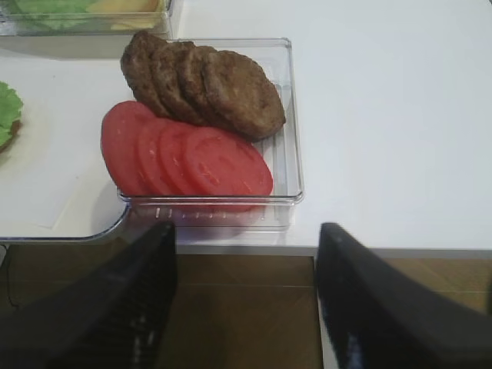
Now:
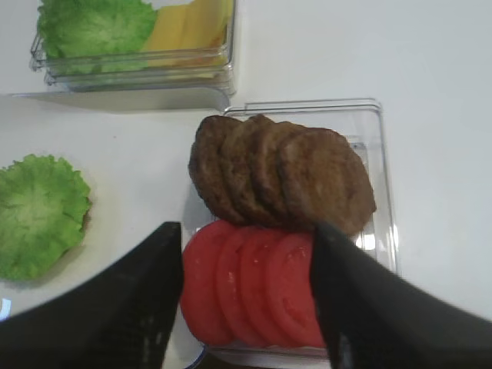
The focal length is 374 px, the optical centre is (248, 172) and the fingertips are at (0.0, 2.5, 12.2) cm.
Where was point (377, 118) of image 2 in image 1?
[287, 53]
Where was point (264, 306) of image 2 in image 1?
[181, 167]
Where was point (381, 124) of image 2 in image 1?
[290, 56]
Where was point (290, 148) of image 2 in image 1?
[213, 54]
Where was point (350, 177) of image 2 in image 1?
[265, 94]
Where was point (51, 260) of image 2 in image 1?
out of view
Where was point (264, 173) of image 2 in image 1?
[188, 71]
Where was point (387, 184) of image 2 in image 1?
[293, 113]
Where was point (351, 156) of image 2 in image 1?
[266, 81]
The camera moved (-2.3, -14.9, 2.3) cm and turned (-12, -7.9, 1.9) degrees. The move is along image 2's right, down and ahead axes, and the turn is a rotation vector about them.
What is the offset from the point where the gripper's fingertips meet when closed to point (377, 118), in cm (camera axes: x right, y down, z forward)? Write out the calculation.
In image 1: (287, 53)
Lens distortion: small
Corrected for the turn = (287, 53) rotated by (12, 7.9, -1.9) degrees = (341, -48)
Shift in y = -48 - 118 = -166 px
Pixels from centre = -48 - 172 = -220 px
Depth = (focal length * move down - pixels from centre * move ahead) / shift = (374 * (-14.9) - (-220) * 2.3) / (-166) = (-5572.6 - (-506)) / (-166) = -5066.6 / (-166) = 30.5 cm
Right of the camera = (x - centre x) * depth / focal length = (377 - 248) * 30.5 / 374 = 10.5 cm
Down from the camera = (y - centre y) * depth / focal length = (118 - 172) * 30.5 / 374 = -4.4 cm
From the fingertips = (right, down, depth) - fingertips = (10.5, -4.4, 30.5) - (0.0, 2.5, 12.2) = (10.5, -6.9, 18.3) cm
Between the fingers? no
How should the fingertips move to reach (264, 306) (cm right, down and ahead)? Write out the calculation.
In image 1: (181, 167)
Lens distortion: small
Corrected for the turn = (181, 167) rotated by (12, 7.9, -1.9) degrees = (231, 89)
Shift in y = 89 - 306 = -217 px
Pixels from centre = 89 - 172 = -83 px
Depth = (focal length * move down - pixels from centre * move ahead) / shift = (374 * (-14.9) - (-83) * 2.3) / (-217) = (-5572.6 - (-190.9)) / (-217) = -5381.7 / (-217) = 24.8 cm
Right of the camera = (x - centre x) * depth / focal length = (264 - 248) * 24.8 / 374 = 1.1 cm
Down from the camera = (y - centre y) * depth / focal length = (306 - 172) * 24.8 / 374 = 8.9 cm
From the fingertips = (right, down, depth) - fingertips = (1.1, 8.9, 24.8) - (0.0, 2.5, 12.2) = (1.1, 6.4, 12.6) cm
Between the fingers? no
